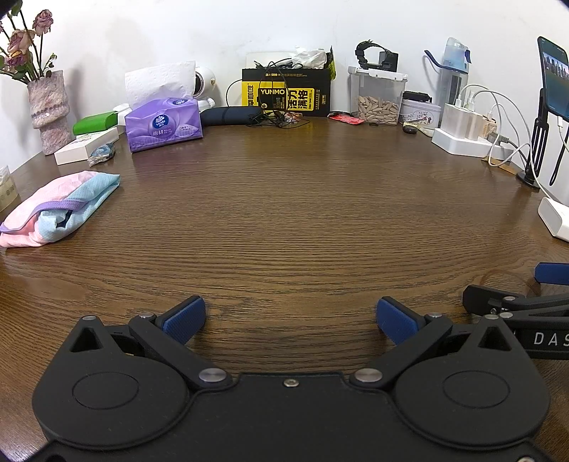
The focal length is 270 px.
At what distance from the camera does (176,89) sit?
386 millimetres

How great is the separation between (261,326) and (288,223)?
10.4 centimetres

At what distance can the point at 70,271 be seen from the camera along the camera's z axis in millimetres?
171

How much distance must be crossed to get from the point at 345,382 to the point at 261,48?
0.668 m

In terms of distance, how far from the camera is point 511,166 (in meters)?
0.397

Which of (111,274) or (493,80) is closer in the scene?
(111,274)

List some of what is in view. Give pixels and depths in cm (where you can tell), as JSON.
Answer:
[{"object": "purple tissue box", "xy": [164, 123], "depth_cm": 38.4}, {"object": "clear lidded tub", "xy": [377, 96]}, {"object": "vase", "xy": [50, 107]}, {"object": "table", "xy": [302, 213], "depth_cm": 24.0}, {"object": "small round tin", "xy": [421, 111], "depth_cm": 51.8}]

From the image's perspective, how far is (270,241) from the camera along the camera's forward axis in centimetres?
20.9

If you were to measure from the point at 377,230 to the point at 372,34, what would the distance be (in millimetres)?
547

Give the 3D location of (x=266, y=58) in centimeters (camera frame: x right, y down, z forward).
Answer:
(-6.2, -40.5, 51.3)

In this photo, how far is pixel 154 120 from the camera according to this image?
0.375 m

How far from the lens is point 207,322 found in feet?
0.483

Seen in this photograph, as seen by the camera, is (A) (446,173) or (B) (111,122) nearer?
(A) (446,173)

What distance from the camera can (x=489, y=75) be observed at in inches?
18.56

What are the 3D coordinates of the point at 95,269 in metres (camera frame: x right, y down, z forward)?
(-0.165, 0.029, 0.175)

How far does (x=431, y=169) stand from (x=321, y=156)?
0.161 metres

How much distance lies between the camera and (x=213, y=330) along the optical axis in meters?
0.144

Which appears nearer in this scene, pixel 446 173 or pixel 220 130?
pixel 446 173
